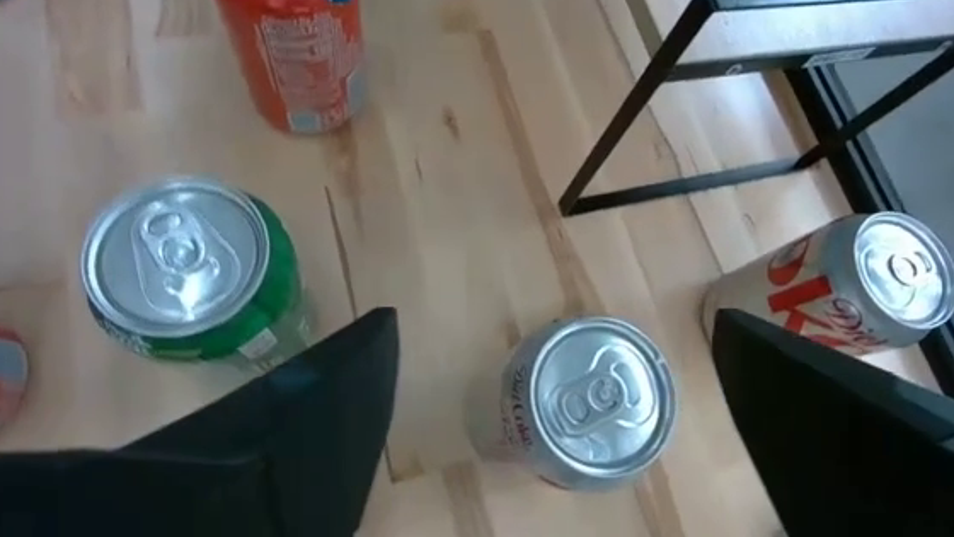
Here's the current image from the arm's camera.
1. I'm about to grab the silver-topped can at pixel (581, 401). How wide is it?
~0.066 meters.
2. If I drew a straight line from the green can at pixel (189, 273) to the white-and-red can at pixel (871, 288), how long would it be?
~0.262 meters.
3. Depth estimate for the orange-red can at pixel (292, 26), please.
~0.239 meters.
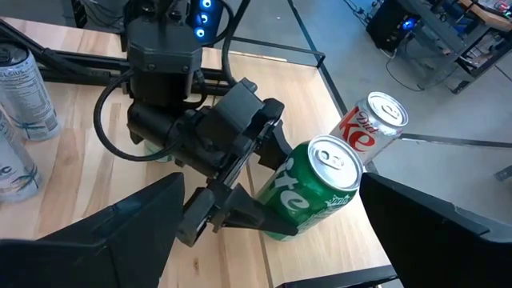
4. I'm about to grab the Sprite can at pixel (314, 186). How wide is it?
~0.059 meters.
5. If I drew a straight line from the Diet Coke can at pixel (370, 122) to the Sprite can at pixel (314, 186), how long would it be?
~0.140 meters.
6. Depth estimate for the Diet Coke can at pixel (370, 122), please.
~0.300 meters.
